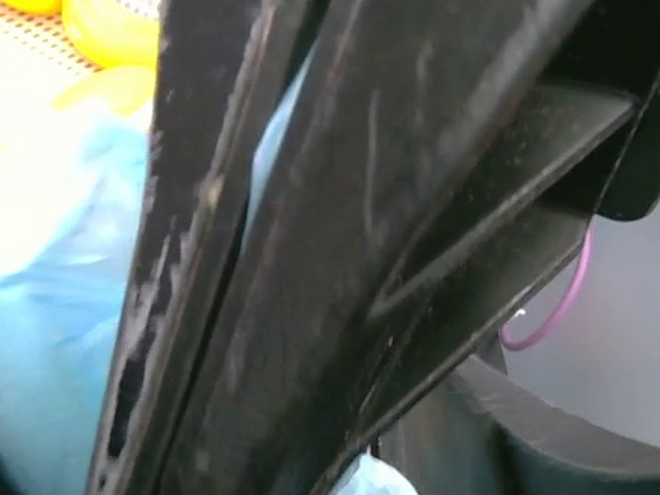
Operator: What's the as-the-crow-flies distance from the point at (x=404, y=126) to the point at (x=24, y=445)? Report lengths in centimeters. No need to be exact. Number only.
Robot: 6
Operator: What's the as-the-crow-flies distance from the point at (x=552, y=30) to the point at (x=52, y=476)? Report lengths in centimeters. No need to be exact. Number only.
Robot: 7
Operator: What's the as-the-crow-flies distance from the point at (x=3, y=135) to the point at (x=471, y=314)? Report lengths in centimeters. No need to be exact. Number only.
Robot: 48
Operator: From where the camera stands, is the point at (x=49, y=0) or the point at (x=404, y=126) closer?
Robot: point at (x=404, y=126)
